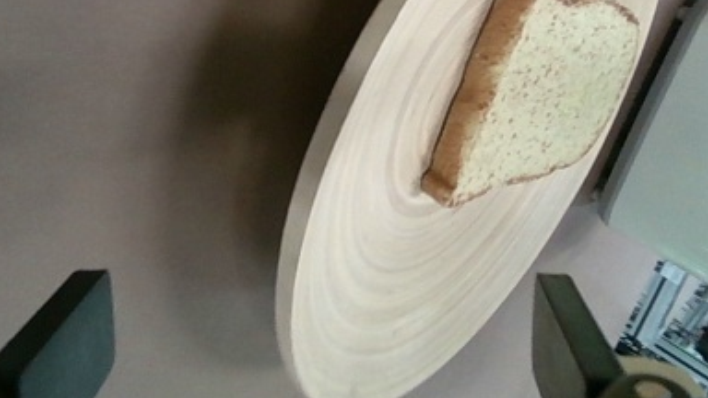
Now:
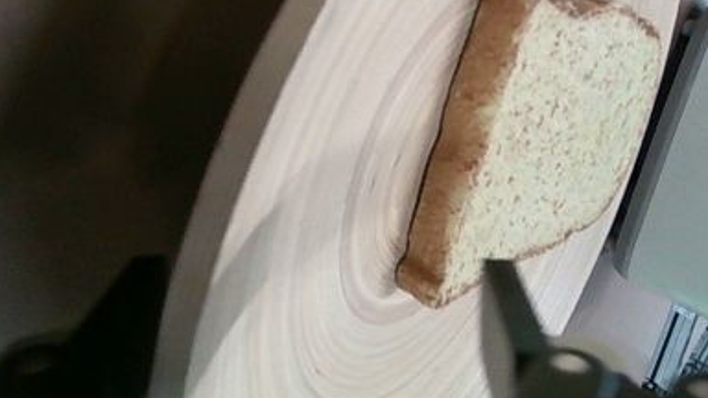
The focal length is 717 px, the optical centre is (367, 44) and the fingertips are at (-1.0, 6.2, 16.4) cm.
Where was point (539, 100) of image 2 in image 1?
[536, 64]
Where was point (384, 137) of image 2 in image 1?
[424, 80]
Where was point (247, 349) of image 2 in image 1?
[329, 217]
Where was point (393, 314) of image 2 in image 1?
[417, 210]
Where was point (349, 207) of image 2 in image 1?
[395, 128]
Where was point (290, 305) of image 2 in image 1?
[353, 191]
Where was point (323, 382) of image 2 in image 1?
[368, 248]
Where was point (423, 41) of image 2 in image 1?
[457, 15]
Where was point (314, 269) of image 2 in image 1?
[370, 168]
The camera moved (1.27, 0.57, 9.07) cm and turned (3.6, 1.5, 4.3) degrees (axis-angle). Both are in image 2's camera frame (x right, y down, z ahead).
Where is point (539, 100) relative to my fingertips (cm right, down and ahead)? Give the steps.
Match in image 1: (536, 64)
Lens distortion: small, but the point shifts too little to triangulate reliably
Estimated depth ≈ 23.3 cm
Right of the camera = (x - centre x) * depth / focal length = (539 - 367) * 23.3 / 717 = 5.6 cm
Down from the camera = (y - centre y) * depth / focal length = (100 - 44) * 23.3 / 717 = 1.8 cm
From the fingertips = (right, down, depth) - fingertips = (5.6, 1.8, 23.3) - (-1.0, 6.2, 16.4) = (6.6, -4.4, 6.9) cm
Between the fingers? no
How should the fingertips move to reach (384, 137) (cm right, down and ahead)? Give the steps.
Match in image 1: (424, 80)
Lens distortion: small
With the camera's turn undone = (424, 80) rotated by (-3.6, -1.5, -4.3) degrees = (410, 122)
Parallax in x = 410 - 384 = 26 px
Pixels from centre = 410 - 367 = 43 px
Depth = (focal length * move right - pixels from centre * move ahead) / parallax = (717 * 1.27 - 43 * 9.07) / 26 = (910.59 - 390.01) / 26 = 520.58 / 26 = 20.0 cm
Right of the camera = (x - centre x) * depth / focal length = (384 - 367) * 20.0 / 717 = 0.5 cm
Down from the camera = (y - centre y) * depth / focal length = (137 - 44) * 20.0 / 717 = 2.6 cm
From the fingertips = (right, down, depth) - fingertips = (0.5, 2.6, 20.0) - (-1.0, 6.2, 16.4) = (1.5, -3.6, 3.6) cm
Between the fingers? no
